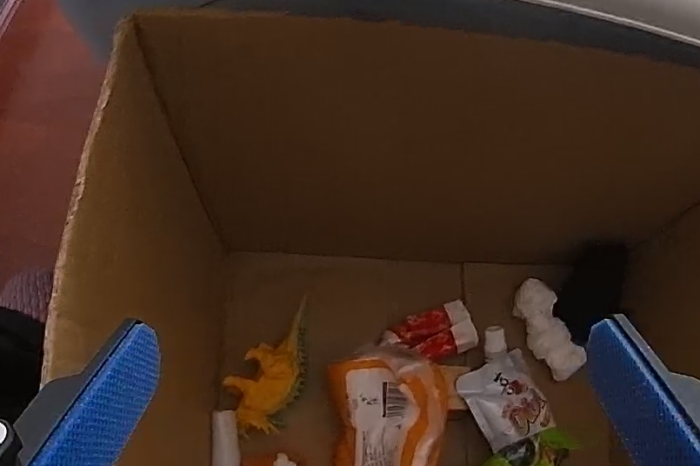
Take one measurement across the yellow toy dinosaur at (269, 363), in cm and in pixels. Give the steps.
Physical span ≈ 5.0 cm
Endpoints: (251, 347), (300, 390)
Span in pixels = √((300 − 251)² + (390 − 347)²) = 65 px
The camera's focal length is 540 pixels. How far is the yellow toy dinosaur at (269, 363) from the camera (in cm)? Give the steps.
Depth = focal length × physical span ÷ span in pixels = 540 × 5.0 ÷ 65 = 41.5 cm
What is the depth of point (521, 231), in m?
0.389
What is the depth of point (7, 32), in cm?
52.8
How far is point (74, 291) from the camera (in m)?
0.144
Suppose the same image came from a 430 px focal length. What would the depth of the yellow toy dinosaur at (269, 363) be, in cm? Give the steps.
Depth = focal length × physical span ÷ span in pixels = 430 × 5.0 ÷ 65 = 33.1 cm
